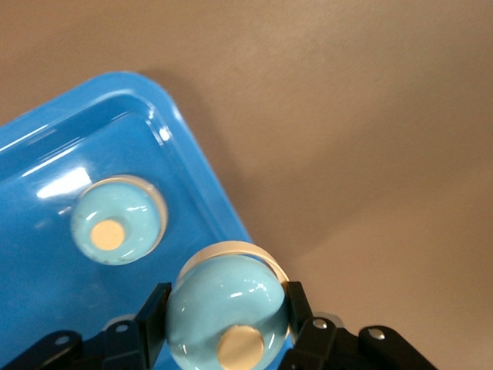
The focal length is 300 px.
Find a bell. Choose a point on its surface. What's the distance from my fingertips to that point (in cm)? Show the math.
Where the fingertips would meet: pixel (228, 294), depth: about 16.4 cm
Bell: pixel (228, 309), depth: about 12.2 cm
Ahead = object depth - fingertip depth = 12.2 - 16.4 = -4.2 cm
Right of the fingertips: about 0.3 cm
Down from the fingertips: about -0.9 cm
Distance = sqrt(ahead^2 + right^2 + down^2) = sqrt((-4.2)^2 + 0.3^2 + (-0.9)^2) = 4.3 cm
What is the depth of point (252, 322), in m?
0.123
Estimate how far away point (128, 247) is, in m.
0.198
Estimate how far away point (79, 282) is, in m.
0.237
